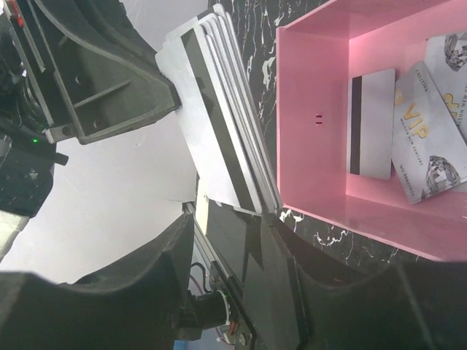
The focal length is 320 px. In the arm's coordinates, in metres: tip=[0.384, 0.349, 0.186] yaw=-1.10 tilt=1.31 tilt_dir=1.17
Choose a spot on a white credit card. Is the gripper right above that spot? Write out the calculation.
White credit card: pixel (435, 165)
Spot straight below the gripper: (447, 201)
Error right in the picture ~ -0.001 m
Error up in the picture ~ 0.024 m
Picture right, in the arm's axes = (cos(yaw), sin(yaw)) = (cos(-1.10), sin(-1.10)) = (0.454, -0.891)
Picture up, in the arm's axes = (-sin(yaw), cos(yaw)) = (0.891, 0.454)
Move = error right * picture right + error up * picture up = -0.001 * (0.454, -0.891) + 0.024 * (0.891, 0.454) = (0.021, 0.012) m
New position = tip + move = (0.384, 0.349) + (0.021, 0.012) = (0.405, 0.361) m
Distance to move = sqrt(0.021**2 + 0.012**2) = 0.024 m
Lined up (within 0.02 m)? 0.024 >= 0.02, so no
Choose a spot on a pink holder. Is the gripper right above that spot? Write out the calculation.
Pink holder: pixel (356, 38)
Spot straight below the gripper: (447, 201)
Error right in the picture ~ -0.074 m
Error up in the picture ~ 0.134 m
Picture right, in the arm's axes = (cos(yaw), sin(yaw)) = (cos(-1.10), sin(-1.10)) = (0.454, -0.891)
Picture up, in the arm's axes = (-sin(yaw), cos(yaw)) = (0.891, 0.454)
Move = error right * picture right + error up * picture up = -0.074 * (0.454, -0.891) + 0.134 * (0.891, 0.454) = (0.086, 0.127) m
New position = tip + move = (0.384, 0.349) + (0.086, 0.127) = (0.470, 0.476) m
Distance to move = sqrt(0.086**2 + 0.127**2) = 0.153 m
Lined up (within 0.02 m)? 0.153 >= 0.02, so no
